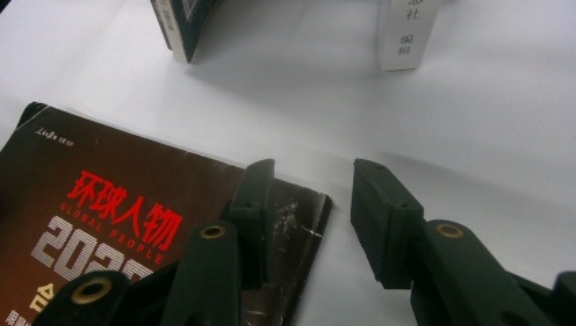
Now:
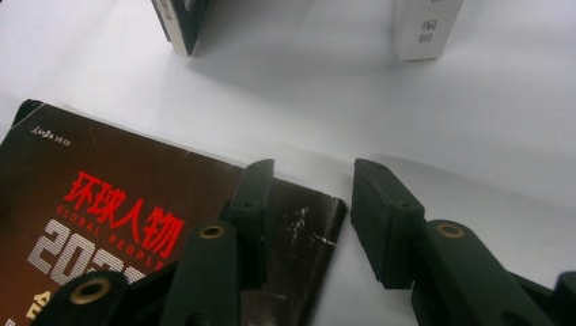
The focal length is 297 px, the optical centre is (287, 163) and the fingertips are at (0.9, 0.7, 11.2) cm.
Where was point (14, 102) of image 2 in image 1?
[19, 105]
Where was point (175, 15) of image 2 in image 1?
[177, 26]
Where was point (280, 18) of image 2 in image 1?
[275, 29]
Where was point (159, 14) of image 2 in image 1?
[162, 24]
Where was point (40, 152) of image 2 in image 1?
[43, 153]
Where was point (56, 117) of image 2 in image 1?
[60, 119]
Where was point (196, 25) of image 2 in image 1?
[195, 34]
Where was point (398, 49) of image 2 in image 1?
[381, 60]
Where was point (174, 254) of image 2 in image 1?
[174, 250]
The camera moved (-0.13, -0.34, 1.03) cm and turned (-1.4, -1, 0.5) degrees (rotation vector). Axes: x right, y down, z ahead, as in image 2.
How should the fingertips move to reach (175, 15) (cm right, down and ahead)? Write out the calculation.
Match in image 1: (177, 26)
Lens distortion: small
Without the rotation = (177, 26) rotated by (1.4, 1, -0.5) degrees = (180, 19)
Shift in x = 180 - 175 = 5 px, too small to triangulate
Depth ≈ 12.9 cm
Right of the camera = (x - centre x) * depth / focal length = (175 - 287) * 12.9 / 297 = -4.9 cm
Down from the camera = (y - centre y) * depth / focal length = (15 - 163) * 12.9 / 297 = -6.4 cm
Offset = (right, down, depth) - fingertips = (-4.9, -6.4, 12.9) - (0.9, 0.7, 11.2) = (-5.8, -7.1, 1.7) cm
Between the fingers? no
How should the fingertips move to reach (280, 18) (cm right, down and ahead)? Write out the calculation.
Match in image 1: (275, 29)
Lens distortion: small
Without the rotation = (275, 29) rotated by (1.4, 1, -0.5) degrees = (279, 20)
Shift in y = 20 - 18 = 2 px, too small to triangulate
Depth ≈ 15.6 cm
Right of the camera = (x - centre x) * depth / focal length = (280 - 287) * 15.6 / 297 = -0.4 cm
Down from the camera = (y - centre y) * depth / focal length = (18 - 163) * 15.6 / 297 = -7.6 cm
Offset = (right, down, depth) - fingertips = (-0.4, -7.6, 15.6) - (0.9, 0.7, 11.2) = (-1.3, -8.3, 4.4) cm
Between the fingers? no
